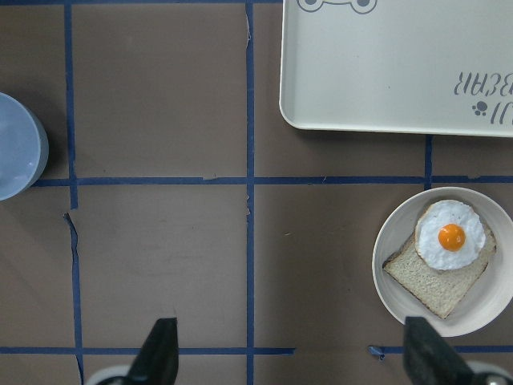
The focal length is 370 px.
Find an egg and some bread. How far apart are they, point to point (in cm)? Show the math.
Egg: pixel (450, 230), depth ≈ 47.9 cm
Bread: pixel (438, 289), depth ≈ 49.5 cm
Offset across the image ≈ 8.0 cm
Depth offset = 49.5 − 47.9 = 1.6 cm
Straight-line distance = √(offset across the image² + depth offset²) = √(8.0² + 1.6²) = 8.2 cm
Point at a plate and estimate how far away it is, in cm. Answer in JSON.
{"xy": [489, 297], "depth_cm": 50.1}
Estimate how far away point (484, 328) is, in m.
0.52
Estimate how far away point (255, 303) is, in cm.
51.8
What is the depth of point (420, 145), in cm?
50.3
